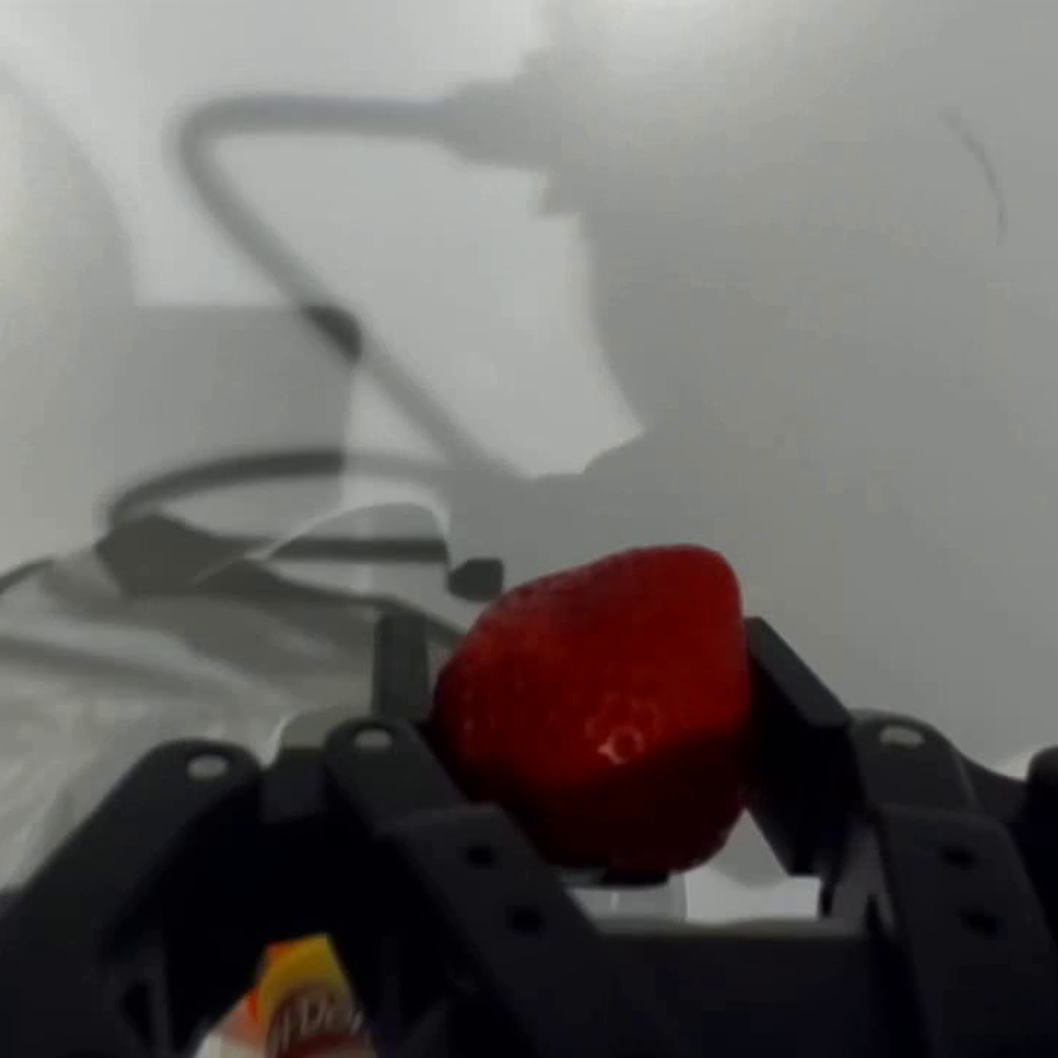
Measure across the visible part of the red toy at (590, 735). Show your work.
Real size ≈ 3.9 cm
Edge pixels: (579, 566), (600, 876)
Size in pixels = √((600 − 579)² + (876 − 566)²) = 311 px
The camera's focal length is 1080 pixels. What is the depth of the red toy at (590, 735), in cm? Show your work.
Depth = focal length × real size / size in pixels = 1080 × 3.9 / 311 = 13.5 cm
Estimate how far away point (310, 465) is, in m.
0.237
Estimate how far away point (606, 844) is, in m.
0.132
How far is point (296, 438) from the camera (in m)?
0.235
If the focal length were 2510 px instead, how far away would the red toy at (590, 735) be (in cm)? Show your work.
Depth = focal length × real size / size in pixels = 2510 × 3.9 / 311 = 31.5 cm
